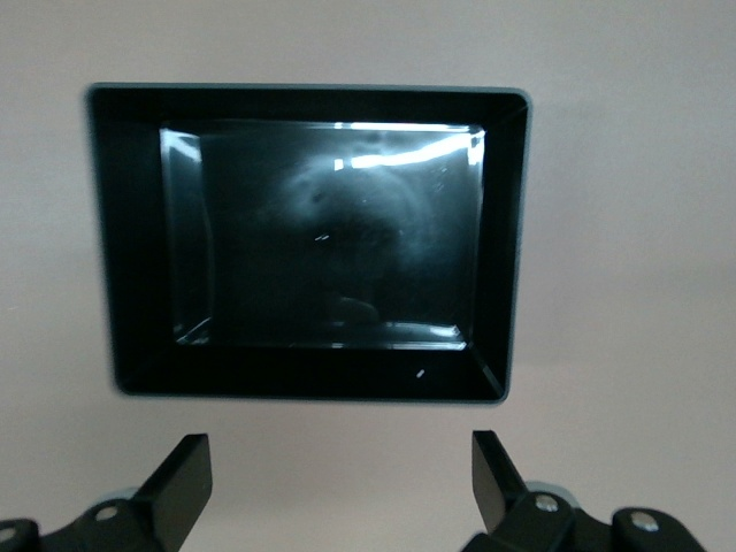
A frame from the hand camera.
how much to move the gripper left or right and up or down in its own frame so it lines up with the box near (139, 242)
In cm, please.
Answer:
Left: 19 cm, up: 6 cm
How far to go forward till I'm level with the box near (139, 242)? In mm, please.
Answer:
243 mm
